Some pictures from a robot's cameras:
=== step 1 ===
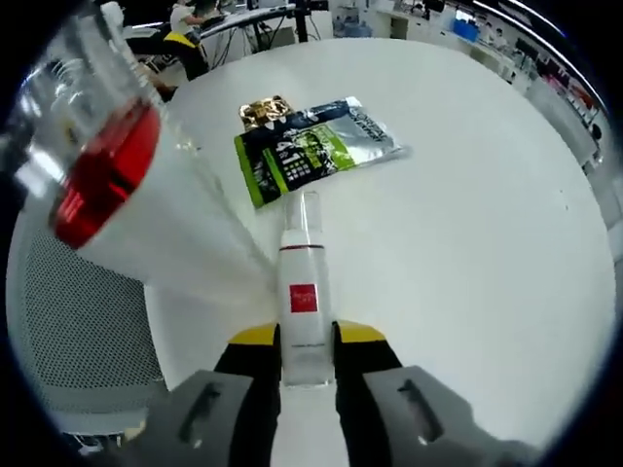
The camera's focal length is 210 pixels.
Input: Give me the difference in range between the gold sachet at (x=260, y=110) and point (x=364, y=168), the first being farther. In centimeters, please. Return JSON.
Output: {"answer_cm": 6.0}
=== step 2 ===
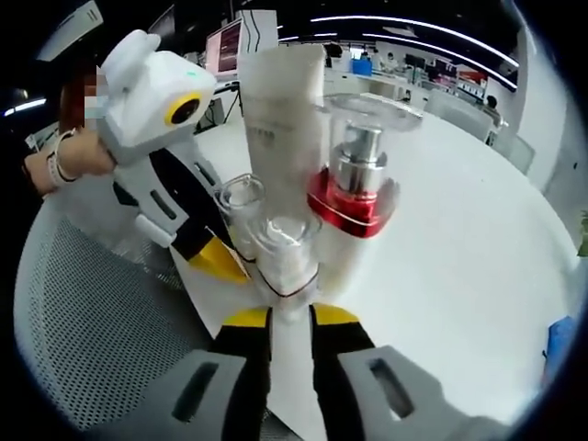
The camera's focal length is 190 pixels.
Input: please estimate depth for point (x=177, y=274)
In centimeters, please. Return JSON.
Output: {"answer_cm": 19.8}
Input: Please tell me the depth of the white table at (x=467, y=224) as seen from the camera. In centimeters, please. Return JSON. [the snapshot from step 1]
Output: {"answer_cm": 13.8}
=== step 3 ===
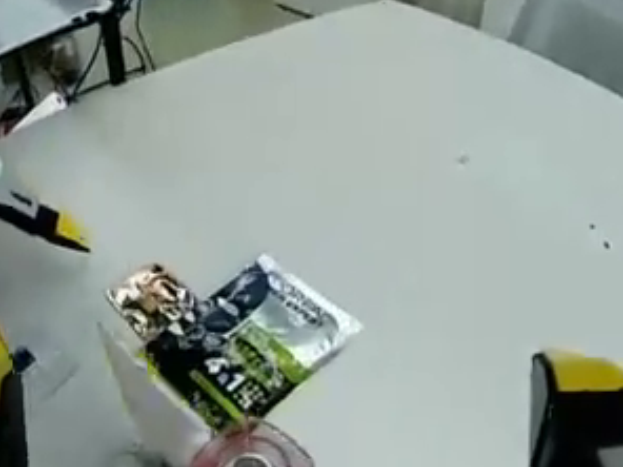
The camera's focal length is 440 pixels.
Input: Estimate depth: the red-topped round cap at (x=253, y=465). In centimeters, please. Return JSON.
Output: {"answer_cm": 14.5}
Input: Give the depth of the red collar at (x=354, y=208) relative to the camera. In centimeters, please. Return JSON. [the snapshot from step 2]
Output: {"answer_cm": 7.4}
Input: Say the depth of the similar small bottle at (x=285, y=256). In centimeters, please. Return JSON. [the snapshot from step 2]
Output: {"answer_cm": 8.2}
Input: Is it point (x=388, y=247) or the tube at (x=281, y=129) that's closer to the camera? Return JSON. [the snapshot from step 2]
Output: {"answer": "tube at (x=281, y=129)"}
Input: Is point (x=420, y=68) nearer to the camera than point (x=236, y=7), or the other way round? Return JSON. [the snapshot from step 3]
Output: {"answer": "point (x=420, y=68)"}
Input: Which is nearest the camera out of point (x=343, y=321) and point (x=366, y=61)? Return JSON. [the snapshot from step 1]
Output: {"answer": "point (x=343, y=321)"}
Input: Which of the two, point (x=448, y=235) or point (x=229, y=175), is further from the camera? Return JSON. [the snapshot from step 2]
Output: {"answer": "point (x=229, y=175)"}
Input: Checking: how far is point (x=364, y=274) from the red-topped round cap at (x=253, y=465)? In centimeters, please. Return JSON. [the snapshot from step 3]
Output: {"answer_cm": 28.8}
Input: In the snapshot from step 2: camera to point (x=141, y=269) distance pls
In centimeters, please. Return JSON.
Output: {"answer_cm": 19.2}
